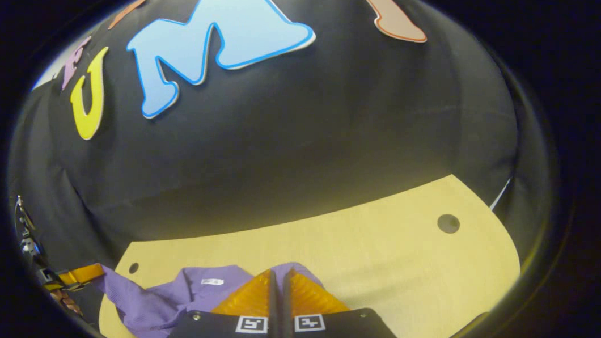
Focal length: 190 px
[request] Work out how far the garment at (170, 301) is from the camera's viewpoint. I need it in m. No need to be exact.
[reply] I'd say 0.20 m.
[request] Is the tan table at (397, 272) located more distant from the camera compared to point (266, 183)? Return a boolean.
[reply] false
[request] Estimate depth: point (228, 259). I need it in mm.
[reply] Roughly 324 mm.
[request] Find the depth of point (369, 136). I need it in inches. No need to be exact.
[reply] I'd estimate 12 in.
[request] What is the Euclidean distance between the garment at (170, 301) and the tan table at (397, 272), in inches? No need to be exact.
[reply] Roughly 17 in in a straight line.
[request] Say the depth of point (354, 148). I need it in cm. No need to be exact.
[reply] Estimated at 32 cm.
